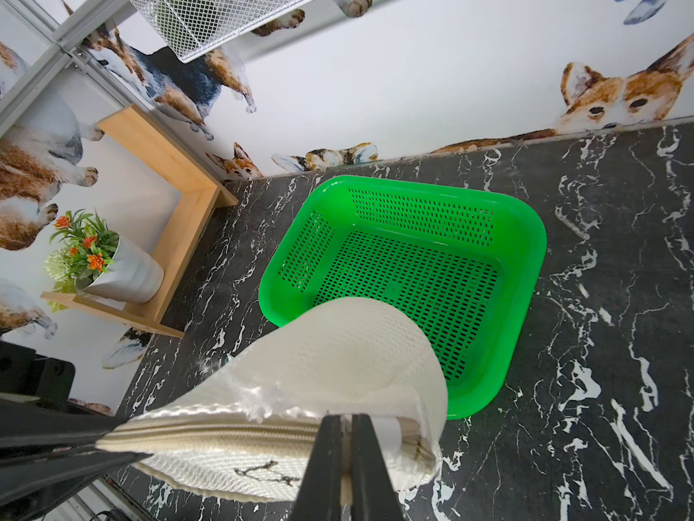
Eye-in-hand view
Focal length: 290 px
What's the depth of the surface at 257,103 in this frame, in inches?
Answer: 25.1in
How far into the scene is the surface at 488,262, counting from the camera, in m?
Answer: 0.441m
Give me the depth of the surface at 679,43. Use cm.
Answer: 37.7cm
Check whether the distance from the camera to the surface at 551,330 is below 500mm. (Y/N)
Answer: Y
